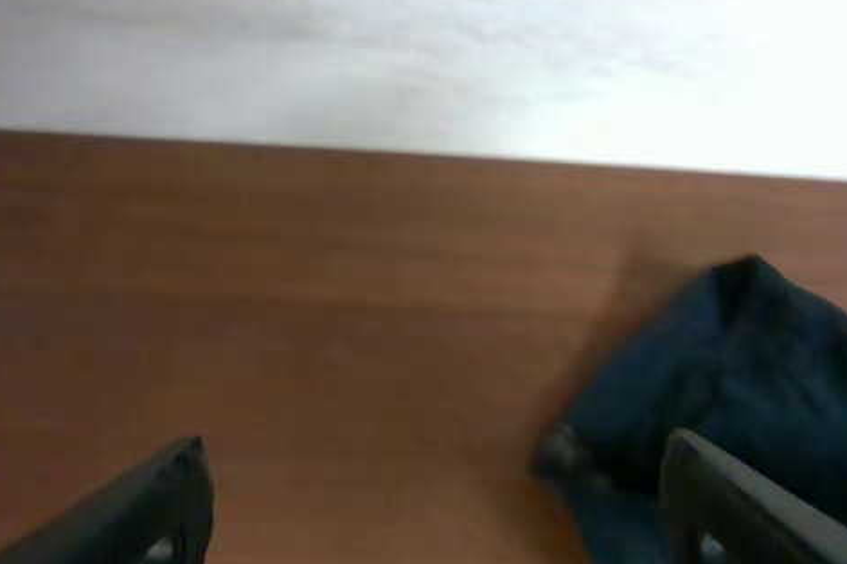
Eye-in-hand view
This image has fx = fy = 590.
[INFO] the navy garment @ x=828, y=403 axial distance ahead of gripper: 0.255 meters
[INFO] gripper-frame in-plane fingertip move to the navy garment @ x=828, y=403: right 0.276 meters / down 0.202 meters
